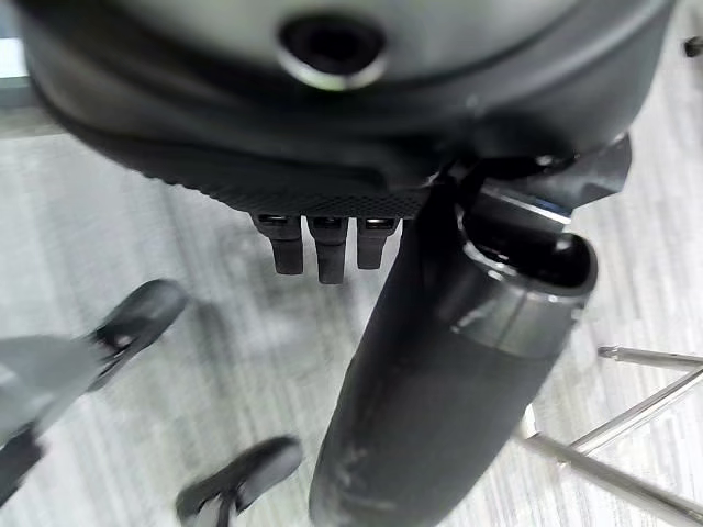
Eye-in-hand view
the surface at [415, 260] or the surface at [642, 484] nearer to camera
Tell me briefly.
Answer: Should be the surface at [415, 260].
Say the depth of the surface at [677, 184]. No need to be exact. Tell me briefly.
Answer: 0.98 meters from the camera.
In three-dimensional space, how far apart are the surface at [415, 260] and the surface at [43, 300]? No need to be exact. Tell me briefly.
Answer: Around 0.67 meters, point to point.
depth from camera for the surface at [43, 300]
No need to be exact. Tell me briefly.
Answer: 0.50 meters from the camera.
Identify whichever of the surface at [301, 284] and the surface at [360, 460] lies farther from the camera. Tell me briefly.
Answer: The surface at [301, 284] is the more distant one.
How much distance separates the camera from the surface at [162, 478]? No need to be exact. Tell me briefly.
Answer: Maybe 0.55 meters.
